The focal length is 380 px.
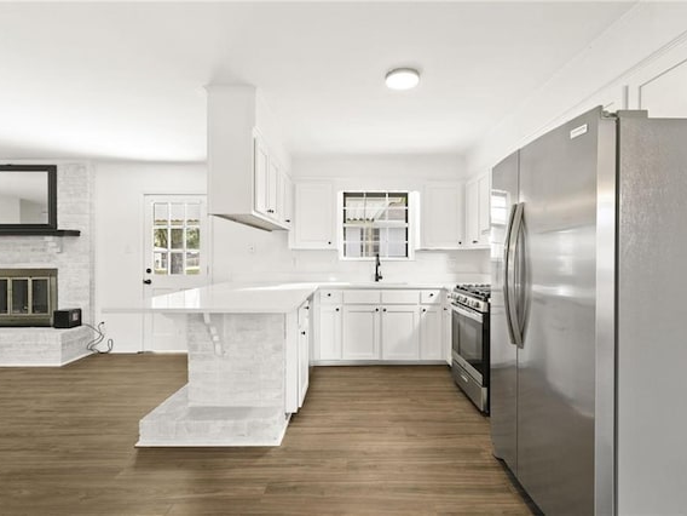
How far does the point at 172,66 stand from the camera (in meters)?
2.49

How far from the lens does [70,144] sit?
4260 millimetres

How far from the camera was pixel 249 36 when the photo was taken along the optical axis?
216 cm

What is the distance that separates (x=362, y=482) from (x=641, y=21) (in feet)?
8.90

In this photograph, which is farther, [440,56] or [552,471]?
[440,56]

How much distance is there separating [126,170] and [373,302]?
3.63 metres

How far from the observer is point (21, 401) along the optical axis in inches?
130

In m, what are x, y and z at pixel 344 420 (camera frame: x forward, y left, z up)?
(2.84, -0.01, -1.20)

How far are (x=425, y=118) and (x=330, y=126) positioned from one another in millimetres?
880

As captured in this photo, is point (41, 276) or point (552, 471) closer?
point (552, 471)

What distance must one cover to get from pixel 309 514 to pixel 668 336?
170 centimetres

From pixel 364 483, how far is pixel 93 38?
9.50 ft

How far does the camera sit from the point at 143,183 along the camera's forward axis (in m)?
5.02

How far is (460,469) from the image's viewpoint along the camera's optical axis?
7.22 feet

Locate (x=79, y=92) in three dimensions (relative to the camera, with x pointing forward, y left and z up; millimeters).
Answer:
(2939, 2000, 1250)

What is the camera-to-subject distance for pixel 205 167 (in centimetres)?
501

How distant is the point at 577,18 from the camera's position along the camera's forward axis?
1.96m

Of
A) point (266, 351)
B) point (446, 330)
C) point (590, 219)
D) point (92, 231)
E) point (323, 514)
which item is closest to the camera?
point (590, 219)

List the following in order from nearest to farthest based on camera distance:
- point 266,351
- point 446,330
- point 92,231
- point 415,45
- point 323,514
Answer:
point 323,514 → point 415,45 → point 266,351 → point 446,330 → point 92,231

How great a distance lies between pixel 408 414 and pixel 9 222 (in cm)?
522

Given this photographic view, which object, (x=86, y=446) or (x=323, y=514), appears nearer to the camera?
(x=323, y=514)

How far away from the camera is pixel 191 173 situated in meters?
5.04

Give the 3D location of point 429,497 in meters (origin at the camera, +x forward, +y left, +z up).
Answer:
(1.96, -0.44, -1.22)
